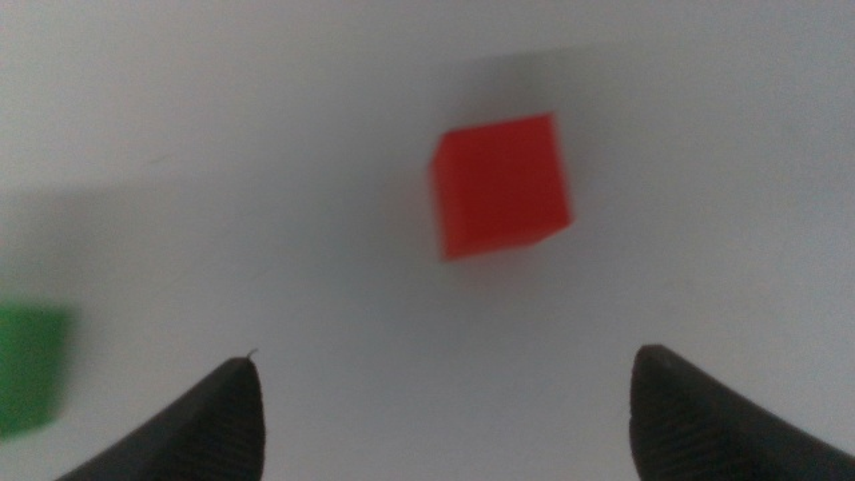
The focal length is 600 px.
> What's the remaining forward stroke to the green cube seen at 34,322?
Approx. 14.5 cm
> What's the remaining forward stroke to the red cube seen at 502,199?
Approx. 14.8 cm
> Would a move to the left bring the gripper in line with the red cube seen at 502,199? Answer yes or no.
No
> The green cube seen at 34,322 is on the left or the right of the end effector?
Left
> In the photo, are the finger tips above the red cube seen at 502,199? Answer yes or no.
No
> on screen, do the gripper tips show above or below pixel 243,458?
Above
